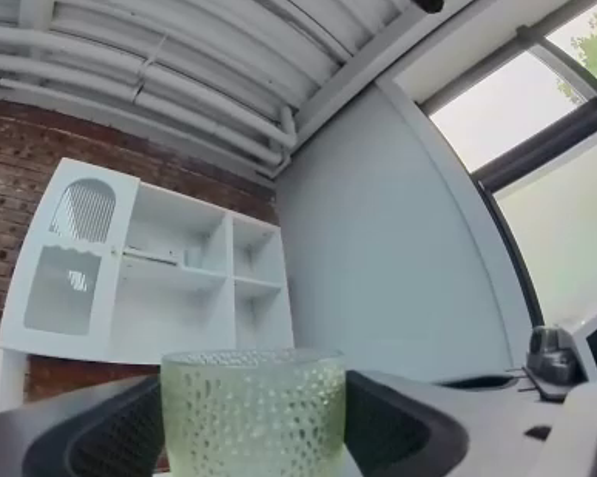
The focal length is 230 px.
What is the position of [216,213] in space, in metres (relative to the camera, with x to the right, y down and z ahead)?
(-0.361, -0.116, 0.997)

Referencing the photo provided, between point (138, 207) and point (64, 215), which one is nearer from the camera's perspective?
point (64, 215)

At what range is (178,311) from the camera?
0.859m

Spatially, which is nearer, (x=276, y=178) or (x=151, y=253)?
(x=151, y=253)

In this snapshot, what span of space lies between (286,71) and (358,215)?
1102mm

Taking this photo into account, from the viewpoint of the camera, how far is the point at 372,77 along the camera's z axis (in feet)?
4.458

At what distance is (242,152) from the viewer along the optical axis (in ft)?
5.076

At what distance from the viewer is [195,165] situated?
1.427m

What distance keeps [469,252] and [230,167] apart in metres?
1.510

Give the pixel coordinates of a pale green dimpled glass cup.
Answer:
(250, 460)

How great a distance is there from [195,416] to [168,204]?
0.977m

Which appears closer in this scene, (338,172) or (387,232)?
(387,232)

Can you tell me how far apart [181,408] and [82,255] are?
72.6cm

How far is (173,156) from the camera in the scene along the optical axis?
52.26 inches

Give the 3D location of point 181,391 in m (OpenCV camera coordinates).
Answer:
(-0.038, 0.051, 0.061)

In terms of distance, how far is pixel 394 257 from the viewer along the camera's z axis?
105.8 cm

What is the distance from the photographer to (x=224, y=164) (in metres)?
1.597

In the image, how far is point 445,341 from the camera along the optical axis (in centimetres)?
79.5
